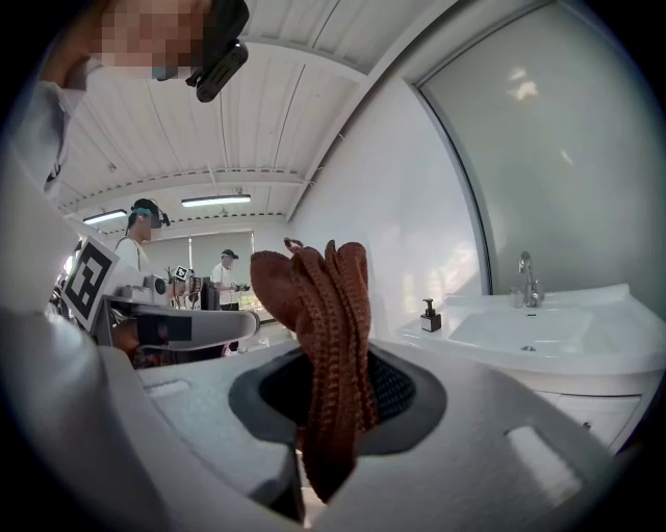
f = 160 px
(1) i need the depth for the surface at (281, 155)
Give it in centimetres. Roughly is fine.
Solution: 205 cm
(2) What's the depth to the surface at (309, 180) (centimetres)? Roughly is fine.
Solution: 252 cm
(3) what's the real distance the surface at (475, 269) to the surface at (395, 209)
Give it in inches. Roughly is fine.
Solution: 29 in
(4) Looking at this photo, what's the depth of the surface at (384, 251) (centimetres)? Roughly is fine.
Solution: 136 cm
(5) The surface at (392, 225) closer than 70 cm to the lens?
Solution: no
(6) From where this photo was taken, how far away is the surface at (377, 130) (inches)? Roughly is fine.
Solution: 48 in
